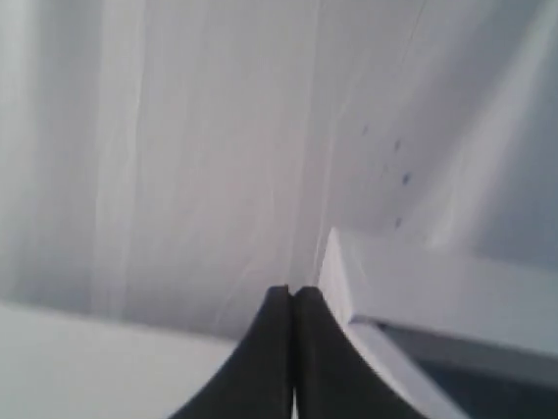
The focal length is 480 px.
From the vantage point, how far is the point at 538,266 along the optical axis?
637 millimetres

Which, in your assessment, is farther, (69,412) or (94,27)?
(94,27)

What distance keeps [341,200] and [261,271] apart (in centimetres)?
14.7

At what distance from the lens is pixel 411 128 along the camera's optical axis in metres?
0.600

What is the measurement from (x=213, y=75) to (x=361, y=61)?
18.4cm

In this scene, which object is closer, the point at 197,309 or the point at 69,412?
the point at 69,412

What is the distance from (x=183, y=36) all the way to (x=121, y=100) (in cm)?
11.4

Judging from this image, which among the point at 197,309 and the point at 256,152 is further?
the point at 197,309

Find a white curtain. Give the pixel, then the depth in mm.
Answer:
[171,126], 618 mm

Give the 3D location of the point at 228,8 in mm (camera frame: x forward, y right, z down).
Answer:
(579, -62, -243)

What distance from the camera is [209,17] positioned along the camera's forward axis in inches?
22.94

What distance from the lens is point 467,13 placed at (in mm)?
565

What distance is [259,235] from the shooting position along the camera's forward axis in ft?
2.130

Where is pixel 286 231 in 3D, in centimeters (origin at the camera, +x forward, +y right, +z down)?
(64.6, 1.1, 2.9)

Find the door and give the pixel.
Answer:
[416,283]

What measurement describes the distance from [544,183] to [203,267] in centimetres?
45.5

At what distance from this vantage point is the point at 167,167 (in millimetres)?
632

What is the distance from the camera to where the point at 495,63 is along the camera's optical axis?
1.892ft

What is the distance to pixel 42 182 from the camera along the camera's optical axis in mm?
646
